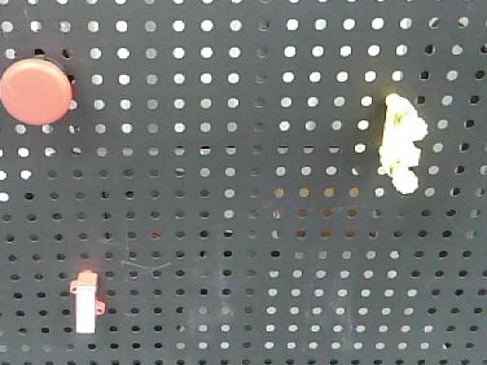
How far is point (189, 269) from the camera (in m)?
0.430
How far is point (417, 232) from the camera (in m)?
0.420
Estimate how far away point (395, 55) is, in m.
0.365
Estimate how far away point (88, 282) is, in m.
0.424
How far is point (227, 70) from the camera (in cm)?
36.6
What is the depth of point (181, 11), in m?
0.351
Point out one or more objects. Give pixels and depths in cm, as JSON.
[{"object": "yellow toggle handle", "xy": [407, 126], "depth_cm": 34.4}, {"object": "black perforated pegboard panel", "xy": [232, 22], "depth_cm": 35.3}]
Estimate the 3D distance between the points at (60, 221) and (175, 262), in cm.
8.1
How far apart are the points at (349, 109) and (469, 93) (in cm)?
7.2
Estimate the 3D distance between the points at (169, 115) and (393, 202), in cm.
15.6
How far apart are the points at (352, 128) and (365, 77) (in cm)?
3.3
